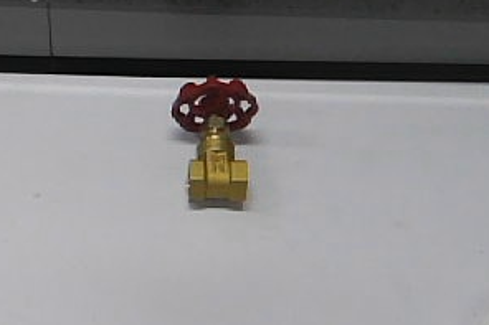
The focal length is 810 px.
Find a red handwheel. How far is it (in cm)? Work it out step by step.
Pixel: (227, 98)
Edge pixels: (173, 105), (256, 101)
Span in the image = sqrt((256 - 173)^2 + (105 - 101)^2) = 83 px
Actual span ≈ 5.0 cm
Depth = focal length * actual span / span in the image = 810 * 5.0 / 83 = 48.8 cm
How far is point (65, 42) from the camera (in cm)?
54.5
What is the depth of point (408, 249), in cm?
45.7
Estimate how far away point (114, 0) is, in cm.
51.3
